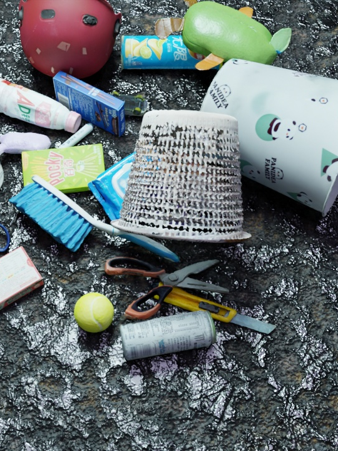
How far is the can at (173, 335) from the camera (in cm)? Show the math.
Edge pixels: (121, 342), (214, 326)
True span parallel to the image plane: about 15.1 cm
Span in pixels = sqrt((214 - 121)^2 + (342 - 326)^2) = 94 px
Focal length: about 570 px
Depth = focal length * true span / span in pixels = 570 * 15.1 / 94 = 91.6 cm
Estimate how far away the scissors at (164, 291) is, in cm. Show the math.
Edge pixels: (129, 318), (223, 287)
True span parallel to the image plane: about 16.9 cm
Span in pixels = sqrt((223 - 129)^2 + (318 - 287)^2) = 99 px
Depth = focal length * true span / span in pixels = 570 * 16.9 / 99 = 97.3 cm
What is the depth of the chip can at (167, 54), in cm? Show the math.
Edge pixels: (121, 55), (203, 56)
True span parallel to the image plane: about 17.3 cm
Span in pixels = sqrt((203 - 121)^2 + (56 - 55)^2) = 82 px
Depth = focal length * true span / span in pixels = 570 * 17.3 / 82 = 120.3 cm
